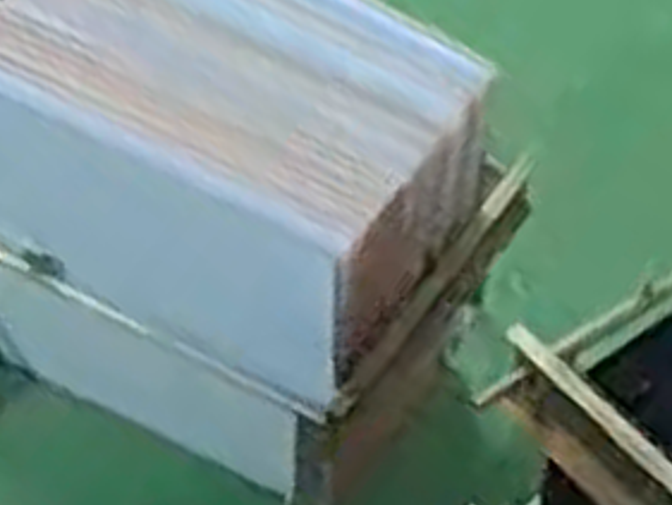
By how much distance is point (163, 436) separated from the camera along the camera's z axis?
186.6 centimetres

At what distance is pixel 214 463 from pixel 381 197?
375 millimetres

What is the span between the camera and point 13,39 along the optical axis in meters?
1.793

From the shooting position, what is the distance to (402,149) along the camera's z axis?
1.677 meters

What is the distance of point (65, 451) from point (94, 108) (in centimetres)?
38.5

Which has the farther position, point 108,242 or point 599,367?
point 108,242

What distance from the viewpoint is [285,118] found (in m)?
1.718

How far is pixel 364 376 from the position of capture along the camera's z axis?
1818mm

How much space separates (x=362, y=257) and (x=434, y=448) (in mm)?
272

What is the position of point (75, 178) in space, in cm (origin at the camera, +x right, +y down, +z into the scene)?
(-24.9, -7.1, 176.7)

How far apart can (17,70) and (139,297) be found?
0.814 ft

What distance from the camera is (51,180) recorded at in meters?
1.784

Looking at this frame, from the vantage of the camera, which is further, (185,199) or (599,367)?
(185,199)

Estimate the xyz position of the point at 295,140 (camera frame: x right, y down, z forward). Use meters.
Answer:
(-0.038, -0.104, 1.709)

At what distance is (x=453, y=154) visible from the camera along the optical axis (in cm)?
171.0

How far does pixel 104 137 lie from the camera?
1.732m

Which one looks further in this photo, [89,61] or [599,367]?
[89,61]

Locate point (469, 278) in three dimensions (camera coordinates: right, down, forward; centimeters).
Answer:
(13.7, 2.7, 188.8)

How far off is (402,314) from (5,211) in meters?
0.405

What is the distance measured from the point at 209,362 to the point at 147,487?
16.2cm

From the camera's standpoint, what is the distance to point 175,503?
187.1 centimetres
